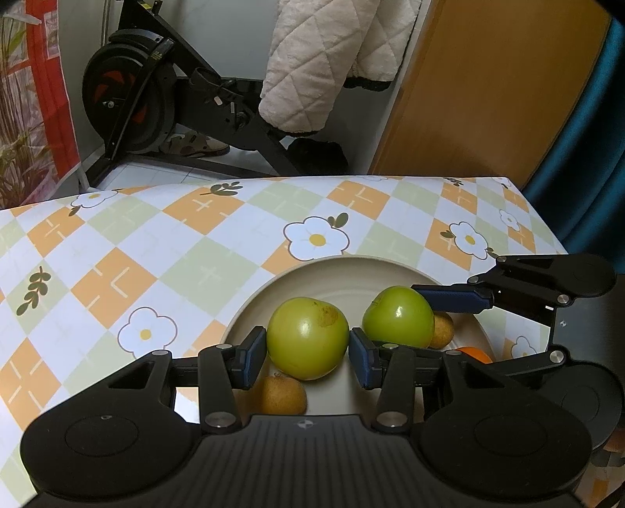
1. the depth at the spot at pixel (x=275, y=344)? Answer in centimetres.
The depth is 14.5 cm.
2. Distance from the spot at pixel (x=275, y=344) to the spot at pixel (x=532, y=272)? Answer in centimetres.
15.8 cm
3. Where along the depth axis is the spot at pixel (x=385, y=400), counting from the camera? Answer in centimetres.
About 6.7 cm from the camera.
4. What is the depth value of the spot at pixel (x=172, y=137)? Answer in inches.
Its depth is about 40.6 in.
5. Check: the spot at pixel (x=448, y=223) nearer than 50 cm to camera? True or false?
True
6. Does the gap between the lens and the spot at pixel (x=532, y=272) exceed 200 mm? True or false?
False
